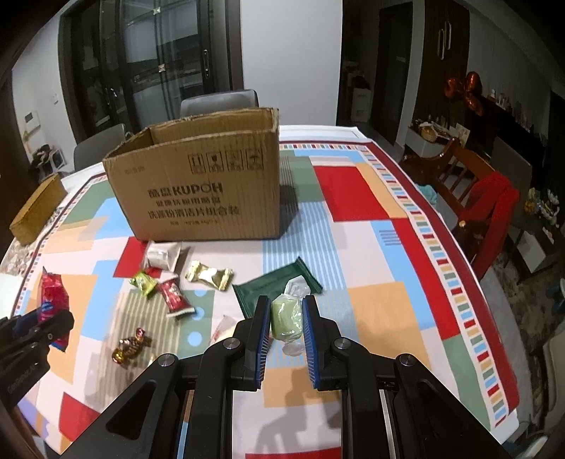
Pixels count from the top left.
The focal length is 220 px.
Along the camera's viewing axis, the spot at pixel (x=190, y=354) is 8 in out.
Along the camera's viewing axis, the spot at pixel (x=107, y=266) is 11 in out.
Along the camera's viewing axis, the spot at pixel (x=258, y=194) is 10 in out.
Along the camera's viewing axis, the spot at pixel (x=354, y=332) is 8 in out.
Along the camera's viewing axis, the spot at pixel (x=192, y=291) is 10 in out.
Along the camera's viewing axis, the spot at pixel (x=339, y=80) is 41 in out.
